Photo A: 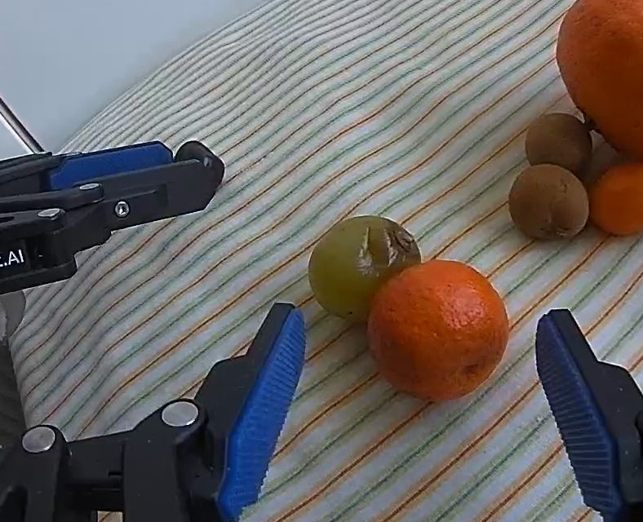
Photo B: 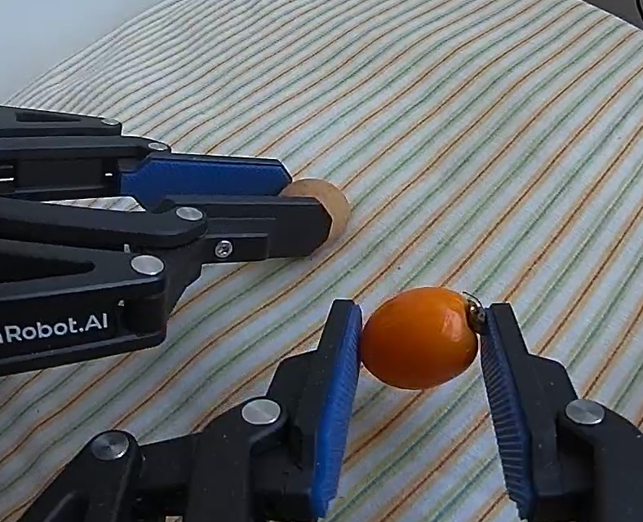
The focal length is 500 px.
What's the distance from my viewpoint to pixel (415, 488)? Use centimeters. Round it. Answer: Around 12 cm.
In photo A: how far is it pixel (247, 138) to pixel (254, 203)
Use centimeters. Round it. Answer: Around 4 cm.
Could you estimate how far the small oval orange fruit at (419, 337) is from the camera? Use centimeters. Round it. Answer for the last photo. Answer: Around 11 cm.
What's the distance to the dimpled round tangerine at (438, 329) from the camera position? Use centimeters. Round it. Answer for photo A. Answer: Around 12 cm.
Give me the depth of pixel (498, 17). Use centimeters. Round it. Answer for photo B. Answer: Around 23 cm.
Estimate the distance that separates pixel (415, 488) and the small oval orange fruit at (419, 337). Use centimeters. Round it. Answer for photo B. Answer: Around 5 cm.
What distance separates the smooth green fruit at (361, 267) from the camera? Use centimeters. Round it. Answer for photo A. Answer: Around 14 cm.
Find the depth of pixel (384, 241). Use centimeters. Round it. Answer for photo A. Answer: Around 15 cm.
